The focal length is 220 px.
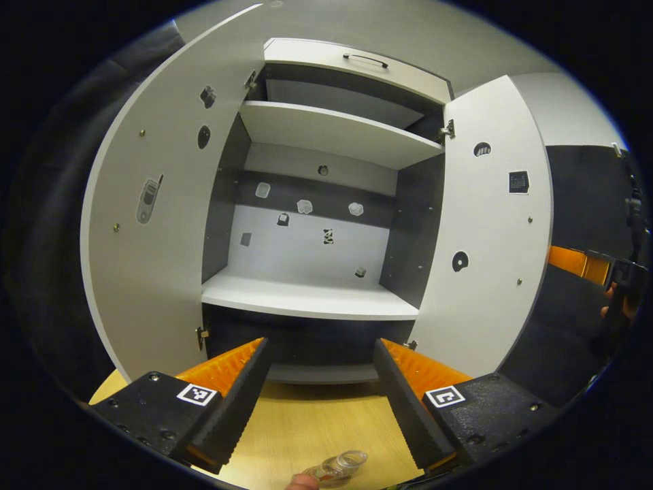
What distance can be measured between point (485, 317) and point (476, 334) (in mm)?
35

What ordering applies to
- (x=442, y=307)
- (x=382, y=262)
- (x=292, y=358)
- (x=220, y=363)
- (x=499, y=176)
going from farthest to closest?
(x=382, y=262), (x=292, y=358), (x=442, y=307), (x=499, y=176), (x=220, y=363)

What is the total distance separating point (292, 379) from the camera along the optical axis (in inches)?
14.77

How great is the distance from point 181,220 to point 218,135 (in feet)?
0.58

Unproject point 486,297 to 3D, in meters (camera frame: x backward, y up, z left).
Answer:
(-0.261, -0.091, -0.248)

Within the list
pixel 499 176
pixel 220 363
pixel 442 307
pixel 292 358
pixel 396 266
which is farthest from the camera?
pixel 396 266

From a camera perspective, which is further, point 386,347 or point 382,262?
point 382,262

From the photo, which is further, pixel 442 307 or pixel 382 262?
pixel 382 262

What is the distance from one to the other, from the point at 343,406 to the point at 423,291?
38.5 cm

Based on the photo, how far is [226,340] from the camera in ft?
1.51

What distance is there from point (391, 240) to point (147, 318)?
649 millimetres

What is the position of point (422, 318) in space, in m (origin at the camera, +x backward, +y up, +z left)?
(-0.405, -0.175, -0.203)

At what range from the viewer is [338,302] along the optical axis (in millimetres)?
438

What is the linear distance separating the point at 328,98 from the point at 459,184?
1.506 feet

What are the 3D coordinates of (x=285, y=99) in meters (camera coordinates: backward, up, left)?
(-0.535, 0.523, 0.128)

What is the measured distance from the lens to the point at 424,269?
1.516 feet

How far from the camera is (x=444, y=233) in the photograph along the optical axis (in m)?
0.40

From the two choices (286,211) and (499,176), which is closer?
(499,176)

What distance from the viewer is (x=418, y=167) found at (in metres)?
0.55

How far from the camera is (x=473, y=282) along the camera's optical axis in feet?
0.98

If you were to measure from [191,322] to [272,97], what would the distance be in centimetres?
71.6

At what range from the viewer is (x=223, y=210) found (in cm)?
47.2

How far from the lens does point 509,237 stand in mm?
238
